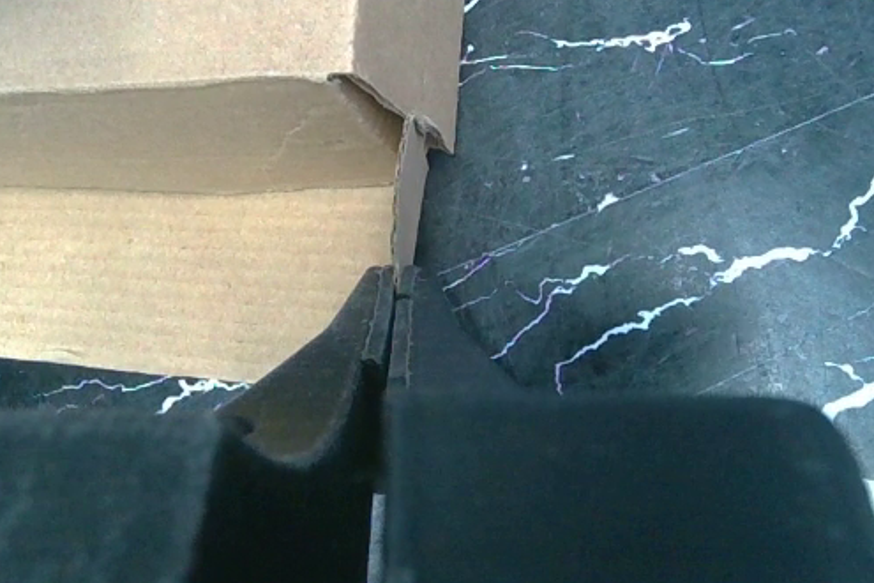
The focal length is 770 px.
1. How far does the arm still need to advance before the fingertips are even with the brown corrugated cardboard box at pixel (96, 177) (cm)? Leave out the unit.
3.1
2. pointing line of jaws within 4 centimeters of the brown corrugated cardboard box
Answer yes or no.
no
